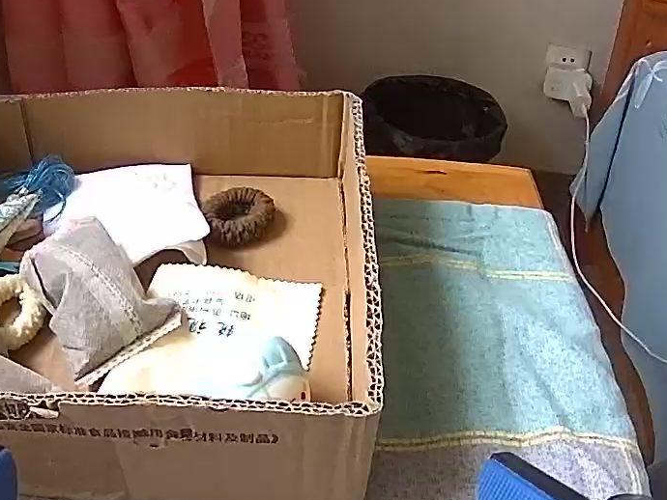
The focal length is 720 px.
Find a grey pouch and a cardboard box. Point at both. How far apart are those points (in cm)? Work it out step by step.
Grey pouch: at (105, 319), depth ≈ 33.0 cm
Cardboard box: at (78, 446), depth ≈ 26.5 cm
Gap across the image ≈ 4.6 cm
Depth gap = 33.0 − 26.5 = 6.5 cm
Total distance = √(gap across the image² + depth gap²) = √(4.6² + 6.5²) = 8.0 cm
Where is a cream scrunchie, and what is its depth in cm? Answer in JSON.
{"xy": [3, 290], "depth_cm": 35.6}
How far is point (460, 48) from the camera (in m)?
1.21
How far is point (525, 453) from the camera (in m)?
0.32
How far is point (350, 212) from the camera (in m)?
0.38
